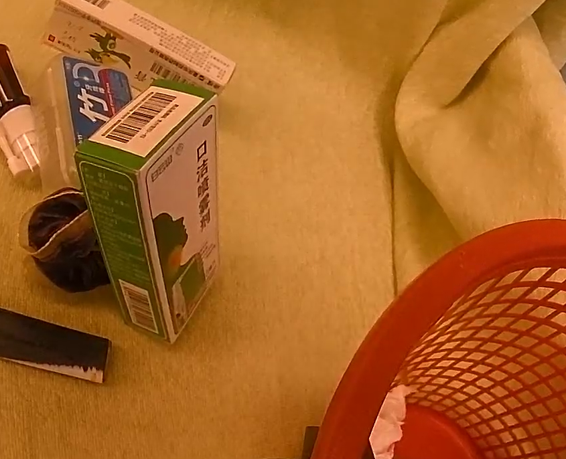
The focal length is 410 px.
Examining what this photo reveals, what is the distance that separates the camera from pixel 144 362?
0.21 metres

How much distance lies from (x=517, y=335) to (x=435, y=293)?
0.09 m

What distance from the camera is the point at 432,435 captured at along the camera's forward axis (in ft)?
0.68

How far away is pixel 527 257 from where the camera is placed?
10.3 centimetres

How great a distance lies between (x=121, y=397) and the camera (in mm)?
199

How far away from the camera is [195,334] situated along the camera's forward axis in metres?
0.23

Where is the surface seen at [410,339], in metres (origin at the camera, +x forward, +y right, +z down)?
(0.095, 0.030, 0.025)

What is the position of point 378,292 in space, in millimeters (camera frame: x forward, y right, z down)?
(287, 65, 43)

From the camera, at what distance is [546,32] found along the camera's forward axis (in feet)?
1.01

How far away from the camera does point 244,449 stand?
0.21 metres

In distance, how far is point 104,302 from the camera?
21.9 centimetres

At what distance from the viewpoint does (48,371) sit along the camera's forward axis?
18.9 cm

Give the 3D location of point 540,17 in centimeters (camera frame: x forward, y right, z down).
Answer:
(30.9, 22.0, -20.6)

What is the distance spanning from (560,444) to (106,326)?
23.9cm
